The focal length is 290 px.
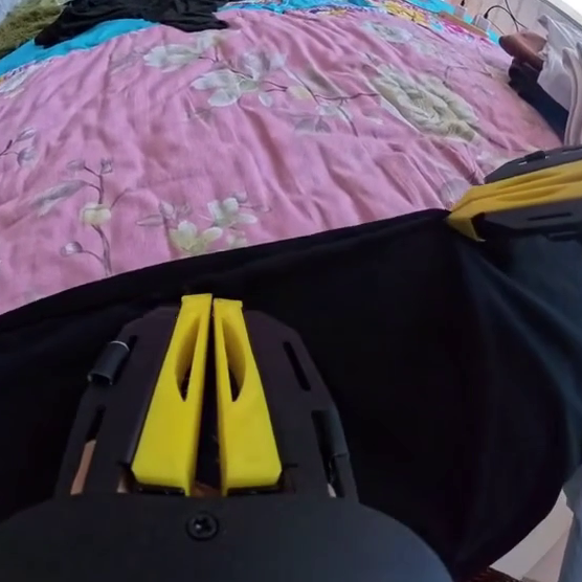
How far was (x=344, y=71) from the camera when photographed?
1.540 ft

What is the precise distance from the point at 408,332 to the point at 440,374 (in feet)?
0.15

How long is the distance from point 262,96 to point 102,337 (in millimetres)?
413

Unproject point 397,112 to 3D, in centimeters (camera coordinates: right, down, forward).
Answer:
(19.4, -29.3, 43.9)

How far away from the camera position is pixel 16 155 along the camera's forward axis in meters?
0.29

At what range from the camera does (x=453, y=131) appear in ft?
1.43

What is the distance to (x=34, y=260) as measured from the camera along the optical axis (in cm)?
22.4

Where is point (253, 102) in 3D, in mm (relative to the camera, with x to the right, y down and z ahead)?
(-42, -282, 388)

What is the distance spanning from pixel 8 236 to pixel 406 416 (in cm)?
45.5

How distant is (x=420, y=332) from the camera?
0.25 meters

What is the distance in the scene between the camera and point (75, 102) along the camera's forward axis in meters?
0.35

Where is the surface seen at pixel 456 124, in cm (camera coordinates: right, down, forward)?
(31.2, -28.8, 44.6)

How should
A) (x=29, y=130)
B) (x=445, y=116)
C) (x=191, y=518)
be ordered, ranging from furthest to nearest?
1. (x=445, y=116)
2. (x=29, y=130)
3. (x=191, y=518)

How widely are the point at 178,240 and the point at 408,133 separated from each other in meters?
0.39

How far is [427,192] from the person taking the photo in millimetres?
355

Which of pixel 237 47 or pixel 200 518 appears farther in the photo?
pixel 237 47

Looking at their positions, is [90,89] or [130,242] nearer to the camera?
[130,242]

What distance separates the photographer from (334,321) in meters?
0.24

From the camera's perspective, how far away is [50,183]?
27.1 cm

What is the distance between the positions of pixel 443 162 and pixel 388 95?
178 millimetres

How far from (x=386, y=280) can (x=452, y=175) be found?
24.0 centimetres

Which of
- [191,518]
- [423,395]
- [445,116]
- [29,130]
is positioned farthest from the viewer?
[445,116]

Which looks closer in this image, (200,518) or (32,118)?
(200,518)
